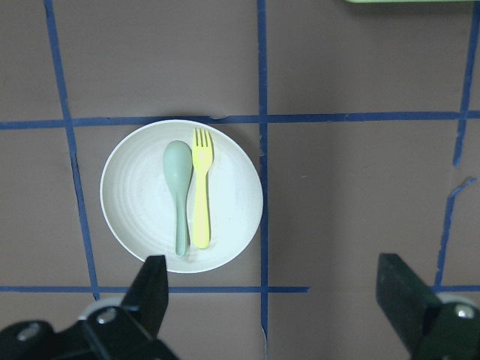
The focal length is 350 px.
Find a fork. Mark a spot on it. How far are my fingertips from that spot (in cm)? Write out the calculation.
Where the fingertips would meet: pixel (271, 263), depth ≈ 15.9 cm
Fork: pixel (200, 196), depth ≈ 44.1 cm
Ahead = object depth - fingertip depth = 44.1 - 15.9 = 28.2 cm
Right of the fingertips ≈ -6.9 cm
Down from the fingertips ≈ -1.7 cm
Total distance = √(ahead² + right² + down²) = √(28.2² + (-6.9)² + (-1.7)²) = 29.1 cm
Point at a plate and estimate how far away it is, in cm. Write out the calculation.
Pixel: (135, 203)
Edges: (105, 165), (258, 227)
Size in the image = √((258 - 105)² + (227 - 165)²) = 165 px
Physical size ≈ 20.1 cm
Distance from the camera = focal length · physical size / size in the image = 350 · 20.1 / 165 = 42.6 cm
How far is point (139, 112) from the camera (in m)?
0.425
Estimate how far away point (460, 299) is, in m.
0.486
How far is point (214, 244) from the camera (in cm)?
46.8
